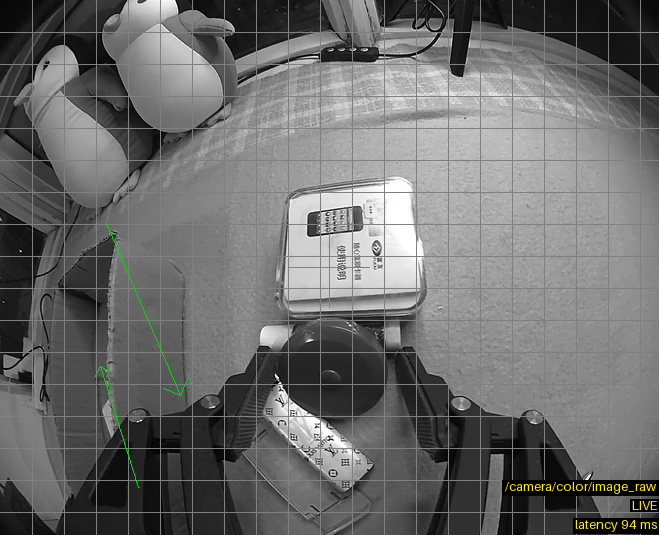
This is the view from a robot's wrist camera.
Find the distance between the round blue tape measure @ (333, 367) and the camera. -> 10.4 cm
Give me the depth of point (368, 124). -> 17.7 cm
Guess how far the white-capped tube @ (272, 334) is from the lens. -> 12.7 cm
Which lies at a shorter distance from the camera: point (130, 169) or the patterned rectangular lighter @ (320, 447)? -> the patterned rectangular lighter @ (320, 447)
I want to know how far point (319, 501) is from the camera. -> 9.8 cm
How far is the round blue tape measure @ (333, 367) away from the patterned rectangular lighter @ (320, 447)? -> 4.5 cm
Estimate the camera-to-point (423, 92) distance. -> 18.2 cm
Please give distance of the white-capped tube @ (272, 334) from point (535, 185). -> 18.8 cm
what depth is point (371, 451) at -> 10.7 cm
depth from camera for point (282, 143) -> 19.3 cm
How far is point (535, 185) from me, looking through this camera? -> 12.8 cm
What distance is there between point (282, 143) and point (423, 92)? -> 13.2 cm
